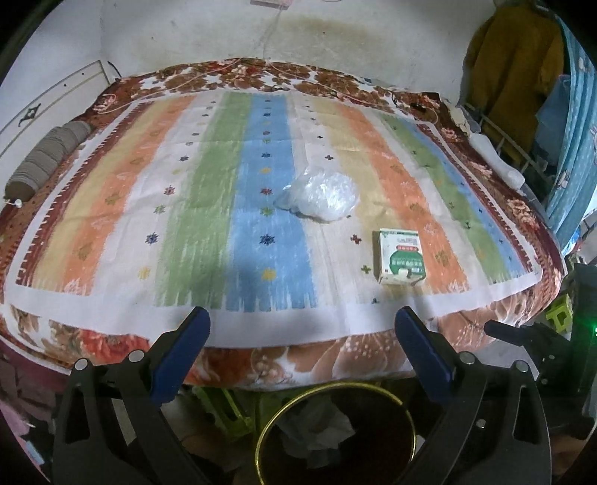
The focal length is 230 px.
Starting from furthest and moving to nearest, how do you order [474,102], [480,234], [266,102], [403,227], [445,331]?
[474,102] → [266,102] → [480,234] → [403,227] → [445,331]

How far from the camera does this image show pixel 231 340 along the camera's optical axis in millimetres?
248

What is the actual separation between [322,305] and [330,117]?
63.7 cm

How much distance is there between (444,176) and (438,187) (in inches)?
3.82

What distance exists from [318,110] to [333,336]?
0.720m

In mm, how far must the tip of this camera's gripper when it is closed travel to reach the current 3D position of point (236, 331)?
163

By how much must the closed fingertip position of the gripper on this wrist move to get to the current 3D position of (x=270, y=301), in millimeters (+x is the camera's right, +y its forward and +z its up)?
(-40, 157, -35)

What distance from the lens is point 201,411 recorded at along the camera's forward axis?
40.3 cm

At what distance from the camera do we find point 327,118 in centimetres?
66.3

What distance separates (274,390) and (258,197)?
1.046 feet

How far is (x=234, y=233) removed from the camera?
0.341 meters

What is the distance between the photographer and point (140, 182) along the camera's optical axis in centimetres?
37.4

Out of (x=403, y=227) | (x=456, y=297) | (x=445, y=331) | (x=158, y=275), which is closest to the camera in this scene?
(x=158, y=275)

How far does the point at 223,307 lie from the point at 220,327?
0.027m

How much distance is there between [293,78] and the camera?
33.22 inches

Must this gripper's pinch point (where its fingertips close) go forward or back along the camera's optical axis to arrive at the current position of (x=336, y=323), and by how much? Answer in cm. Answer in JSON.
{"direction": "forward", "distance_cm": 14.8}

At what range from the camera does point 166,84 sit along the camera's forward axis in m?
0.708

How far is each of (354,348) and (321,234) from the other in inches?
7.21

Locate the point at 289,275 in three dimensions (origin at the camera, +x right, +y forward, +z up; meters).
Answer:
(-0.017, 0.313, -0.040)

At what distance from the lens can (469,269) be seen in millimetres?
385

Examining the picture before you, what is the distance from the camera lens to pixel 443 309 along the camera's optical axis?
12.34 inches

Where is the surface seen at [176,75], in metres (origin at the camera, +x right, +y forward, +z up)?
(-0.601, 0.744, 0.821)

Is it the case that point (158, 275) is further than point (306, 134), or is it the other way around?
point (306, 134)

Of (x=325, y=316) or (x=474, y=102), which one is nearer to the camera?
(x=325, y=316)

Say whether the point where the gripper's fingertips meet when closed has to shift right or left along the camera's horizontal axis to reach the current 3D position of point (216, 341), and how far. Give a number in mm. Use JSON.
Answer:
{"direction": "left", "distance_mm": 102}

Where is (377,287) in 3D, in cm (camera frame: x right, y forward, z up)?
(11.1, 32.1, -6.0)

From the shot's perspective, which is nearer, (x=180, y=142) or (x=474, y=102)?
(x=180, y=142)
